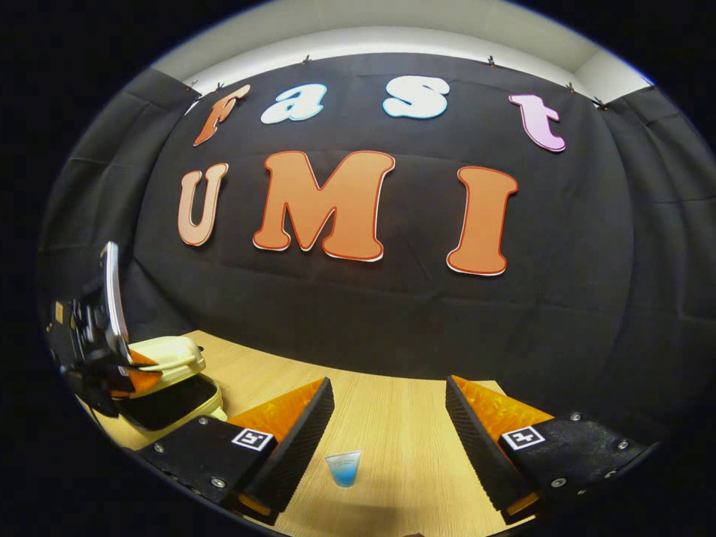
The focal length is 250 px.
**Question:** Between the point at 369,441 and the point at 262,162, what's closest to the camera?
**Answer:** The point at 369,441.

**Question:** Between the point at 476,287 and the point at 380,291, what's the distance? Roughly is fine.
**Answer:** About 23cm.

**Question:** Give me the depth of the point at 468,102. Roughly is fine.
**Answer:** About 45cm.

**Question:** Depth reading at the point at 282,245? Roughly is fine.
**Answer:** About 58cm.

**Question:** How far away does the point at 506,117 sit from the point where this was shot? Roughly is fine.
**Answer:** About 43cm.

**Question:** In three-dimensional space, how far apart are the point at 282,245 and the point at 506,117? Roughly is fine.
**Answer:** About 72cm.

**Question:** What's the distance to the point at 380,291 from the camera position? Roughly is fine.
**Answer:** About 56cm.

